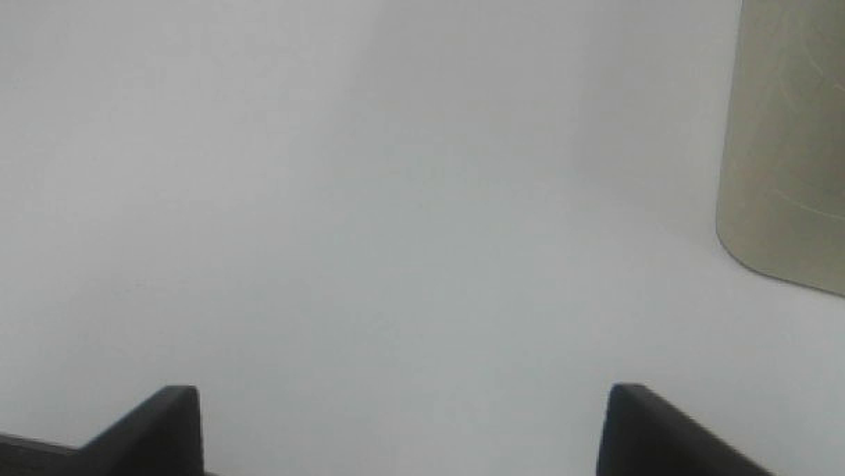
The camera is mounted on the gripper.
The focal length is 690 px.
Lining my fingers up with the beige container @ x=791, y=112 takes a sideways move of 17.9 cm to the right.
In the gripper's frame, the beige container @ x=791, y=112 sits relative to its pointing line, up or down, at 2.0 cm up.
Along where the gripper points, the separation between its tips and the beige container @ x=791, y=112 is 21.2 cm.
